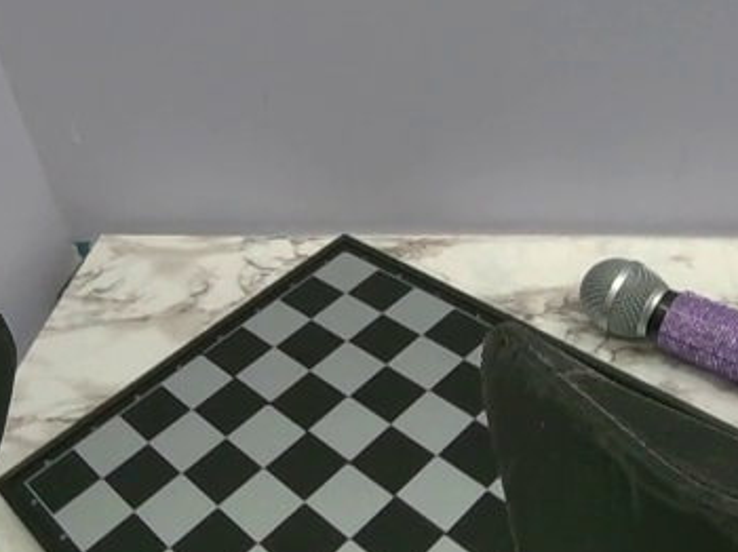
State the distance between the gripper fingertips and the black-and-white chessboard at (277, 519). 0.340 m.
